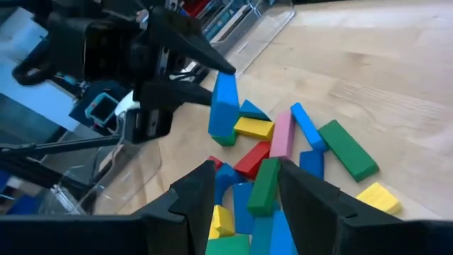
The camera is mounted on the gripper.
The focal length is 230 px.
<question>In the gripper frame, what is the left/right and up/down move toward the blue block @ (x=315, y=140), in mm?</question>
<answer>87mm right / 48mm down</answer>
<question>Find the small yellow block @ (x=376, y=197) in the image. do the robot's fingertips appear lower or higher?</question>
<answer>higher</answer>
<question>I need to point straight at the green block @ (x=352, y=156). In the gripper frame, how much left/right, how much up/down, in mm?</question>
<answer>114mm right / 51mm down</answer>
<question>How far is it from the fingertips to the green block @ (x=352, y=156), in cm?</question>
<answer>16.7cm</answer>
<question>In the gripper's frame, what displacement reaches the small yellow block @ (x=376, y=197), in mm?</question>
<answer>117mm right / 69mm down / 67mm forward</answer>
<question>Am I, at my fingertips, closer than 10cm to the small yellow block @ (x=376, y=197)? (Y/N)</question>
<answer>N</answer>
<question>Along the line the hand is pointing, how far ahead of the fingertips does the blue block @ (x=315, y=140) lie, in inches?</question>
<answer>5.5in</answer>
